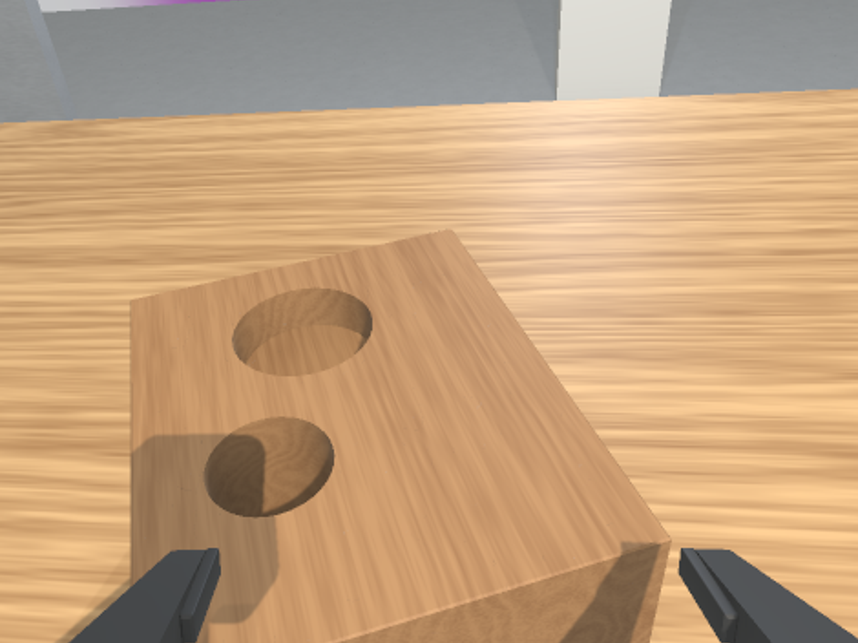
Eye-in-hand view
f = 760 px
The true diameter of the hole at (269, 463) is 32 millimeters.
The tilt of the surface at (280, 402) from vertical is 90 deg.
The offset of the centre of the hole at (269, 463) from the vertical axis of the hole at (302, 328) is 52 millimeters.
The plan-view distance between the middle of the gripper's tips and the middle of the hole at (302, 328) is 101 millimeters.
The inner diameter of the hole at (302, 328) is 42 millimeters.
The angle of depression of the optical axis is 38 deg.
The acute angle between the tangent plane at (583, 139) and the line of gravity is 90 deg.
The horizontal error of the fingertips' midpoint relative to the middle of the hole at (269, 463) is 59 millimeters.
